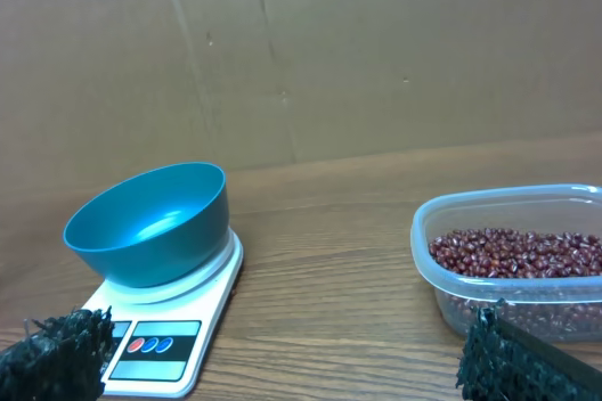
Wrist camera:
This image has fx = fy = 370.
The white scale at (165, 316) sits 13.4in from the camera.
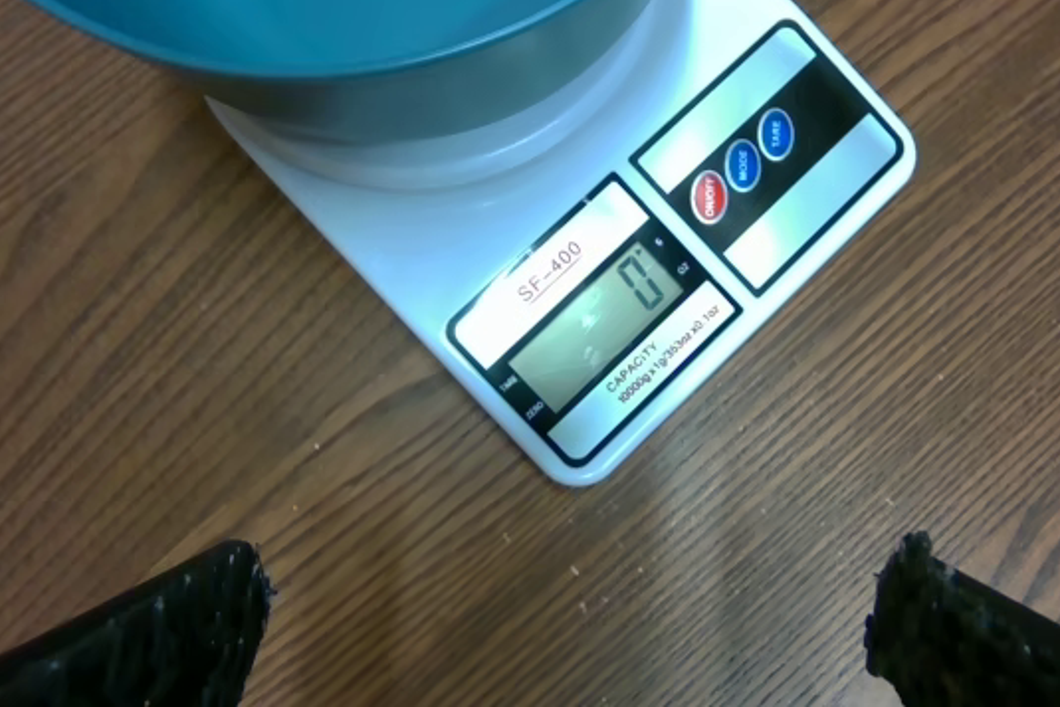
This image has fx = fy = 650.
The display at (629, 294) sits 7.3in from the camera.
